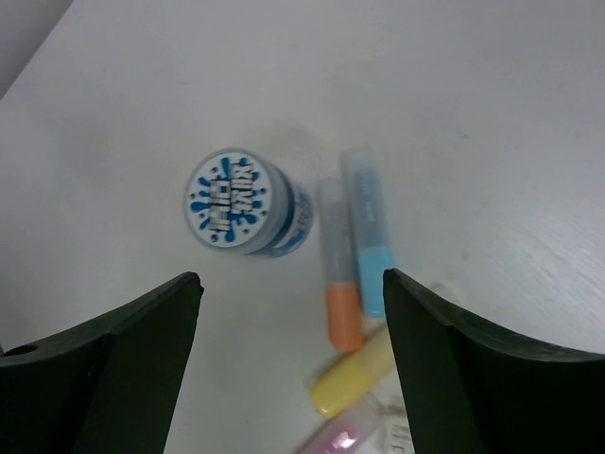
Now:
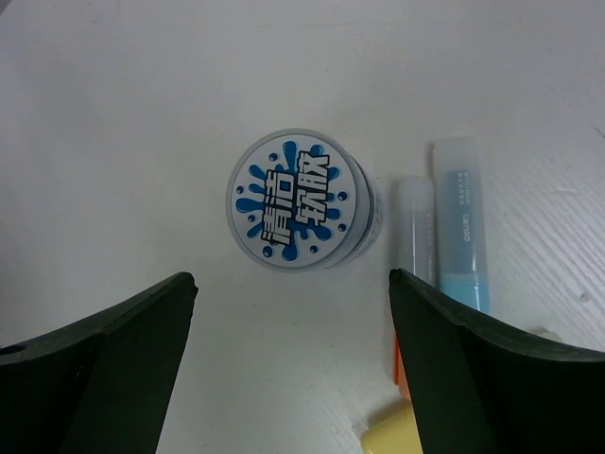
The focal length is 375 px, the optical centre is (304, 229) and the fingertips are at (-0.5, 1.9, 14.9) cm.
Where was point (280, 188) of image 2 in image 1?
[220, 191]
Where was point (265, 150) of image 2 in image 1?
[208, 166]
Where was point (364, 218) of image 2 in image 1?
[282, 207]
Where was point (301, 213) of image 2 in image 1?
[235, 207]
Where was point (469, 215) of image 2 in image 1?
[371, 202]
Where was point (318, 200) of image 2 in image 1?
[246, 196]
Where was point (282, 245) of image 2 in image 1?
[224, 232]
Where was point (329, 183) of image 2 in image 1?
[253, 183]
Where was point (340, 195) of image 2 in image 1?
[261, 190]
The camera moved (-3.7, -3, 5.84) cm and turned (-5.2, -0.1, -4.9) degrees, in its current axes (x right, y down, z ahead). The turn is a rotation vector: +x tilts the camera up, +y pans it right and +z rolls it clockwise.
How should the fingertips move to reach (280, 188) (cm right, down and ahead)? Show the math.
In image 1: (220, 191)
Lens distortion: small
With the camera's turn undone = (220, 191) rotated by (5.2, 0.1, 4.9) degrees = (225, 149)
Parallax in x = 225 - 280 = -55 px
Pixels from centre = 225 - 304 = -79 px
Depth = (focal length × move right - pixels from centre × move ahead) / parallax = (375 × (-3.7) - (-79) × 5.84) / (-55) = (-1387.5 - (-461.36)) / (-55) = -926.14 / (-55) = 16.8 cm
Right of the camera = (x - centre x) × depth / focal length = (280 - 304) × 16.8 / 375 = -1.1 cm
Down from the camera = (y - centre y) × depth / focal length = (188 - 229) × 16.8 / 375 = -1.8 cm
Offset = (right, down, depth) - fingertips = (-1.1, -1.8, 16.8) - (-0.5, 1.9, 14.9) = (-0.6, -3.7, 1.9) cm
Is that point where the fingertips would close? no
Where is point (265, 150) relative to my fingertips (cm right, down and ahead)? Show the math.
In image 1: (208, 166)
Lens distortion: small
With the camera's turn undone = (208, 166) rotated by (5.2, 0.1, 4.9) degrees = (214, 122)
Parallax in x = 214 - 265 = -51 px
Pixels from centre = 214 - 304 = -90 px
Depth = (focal length × move right - pixels from centre × move ahead) / parallax = (375 × (-3.7) - (-90) × 5.84) / (-51) = (-1387.5 - (-525.6)) / (-51) = -861.9 / (-51) = 16.9 cm
Right of the camera = (x - centre x) × depth / focal length = (265 - 304) × 16.9 / 375 = -1.8 cm
Down from the camera = (y - centre y) × depth / focal length = (150 - 229) × 16.9 / 375 = -3.6 cm
Offset = (right, down, depth) - fingertips = (-1.8, -3.6, 16.9) - (-0.5, 1.9, 14.9) = (-1.3, -5.5, 2.0) cm
Is that point where the fingertips would close? no
